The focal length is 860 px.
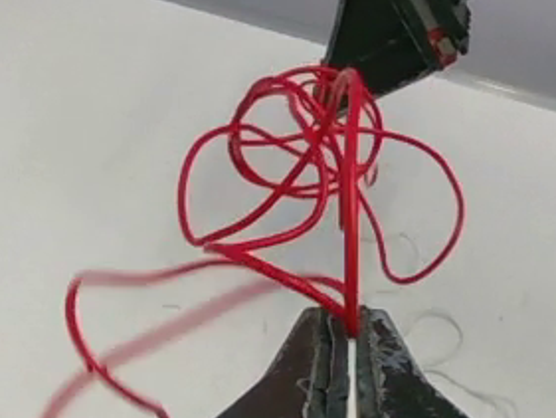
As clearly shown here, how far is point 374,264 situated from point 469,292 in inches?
2.95

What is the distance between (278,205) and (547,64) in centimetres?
31.2

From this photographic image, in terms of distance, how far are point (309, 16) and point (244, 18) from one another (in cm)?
6.9

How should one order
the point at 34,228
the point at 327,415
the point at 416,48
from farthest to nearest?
1. the point at 34,228
2. the point at 416,48
3. the point at 327,415

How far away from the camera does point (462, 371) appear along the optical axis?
1.979 ft

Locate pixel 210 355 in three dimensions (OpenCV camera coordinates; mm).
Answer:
(-45, 102, 606)

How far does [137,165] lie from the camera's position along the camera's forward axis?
2.294 feet

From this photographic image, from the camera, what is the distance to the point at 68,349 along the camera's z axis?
1.992ft

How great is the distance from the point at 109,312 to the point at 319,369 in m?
0.532

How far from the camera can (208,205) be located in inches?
26.74

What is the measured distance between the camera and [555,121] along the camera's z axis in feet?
2.416

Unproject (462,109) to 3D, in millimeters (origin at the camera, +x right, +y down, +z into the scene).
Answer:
(162, -86, 742)

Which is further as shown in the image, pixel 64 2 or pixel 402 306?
pixel 64 2

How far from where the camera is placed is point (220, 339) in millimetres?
613

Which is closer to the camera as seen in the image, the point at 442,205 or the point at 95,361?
the point at 95,361

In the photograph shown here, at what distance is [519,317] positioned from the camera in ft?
2.065

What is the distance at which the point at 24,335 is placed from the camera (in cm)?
61.3
